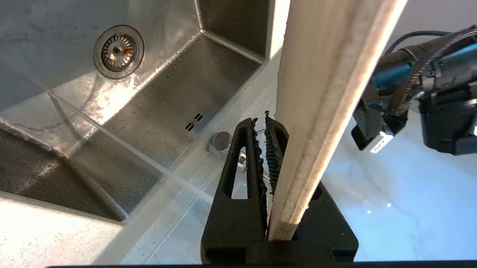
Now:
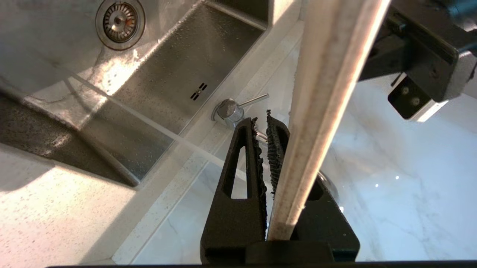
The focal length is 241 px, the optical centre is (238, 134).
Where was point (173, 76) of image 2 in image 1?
[168, 105]
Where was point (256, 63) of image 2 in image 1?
[253, 95]
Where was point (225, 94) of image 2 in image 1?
[220, 126]
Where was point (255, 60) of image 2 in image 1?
[251, 92]
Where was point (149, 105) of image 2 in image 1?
[143, 135]
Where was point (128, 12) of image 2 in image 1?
[127, 43]
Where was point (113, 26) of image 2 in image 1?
[111, 56]
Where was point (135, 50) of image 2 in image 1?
[131, 78]
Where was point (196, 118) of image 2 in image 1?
[190, 149]
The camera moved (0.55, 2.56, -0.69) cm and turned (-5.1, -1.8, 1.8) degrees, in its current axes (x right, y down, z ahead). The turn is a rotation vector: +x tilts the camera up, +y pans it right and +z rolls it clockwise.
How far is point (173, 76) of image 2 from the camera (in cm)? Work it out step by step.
Same point in image 1: (168, 105)
Lens distortion: small
Corrected for the turn = (168, 105) rotated by (5.1, 1.8, -1.8) degrees = (174, 85)
Disparity in y = 85 - 76 = 9 px, too small to triangulate
Depth by eye ~ 57.7 cm
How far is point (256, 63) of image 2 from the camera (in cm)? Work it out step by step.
Same point in image 1: (253, 95)
Lens distortion: small
Corrected for the turn = (253, 95) rotated by (5.1, 1.8, -1.8) degrees = (259, 72)
Disparity in y = 72 - 63 = 9 px, too small to triangulate
Depth by eye ~ 64.5 cm
